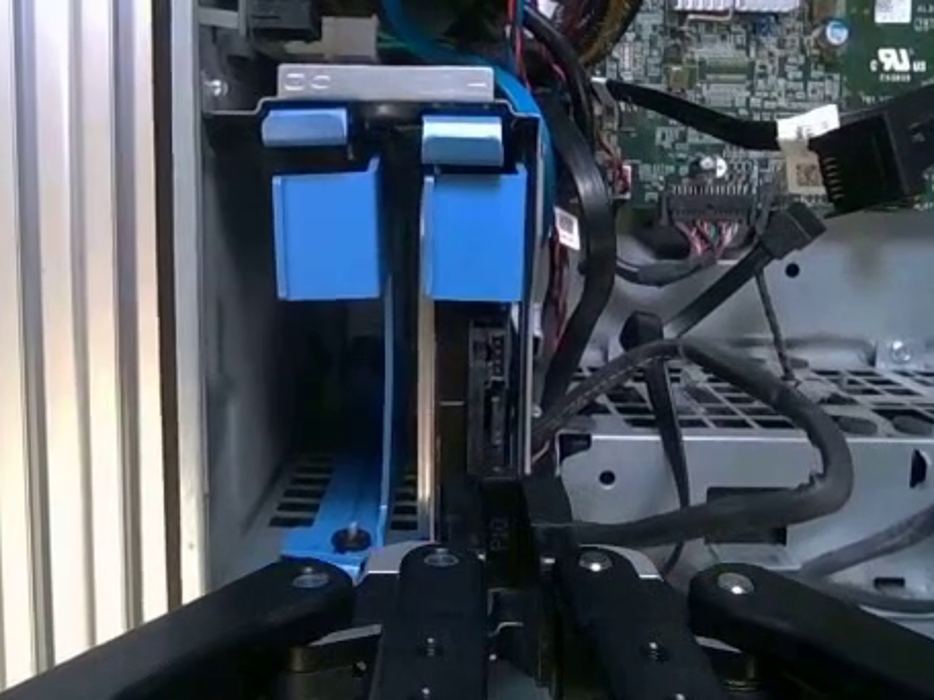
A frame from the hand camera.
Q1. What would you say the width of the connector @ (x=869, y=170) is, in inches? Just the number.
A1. 0.5

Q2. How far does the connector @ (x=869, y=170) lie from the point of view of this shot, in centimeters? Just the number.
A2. 12.7

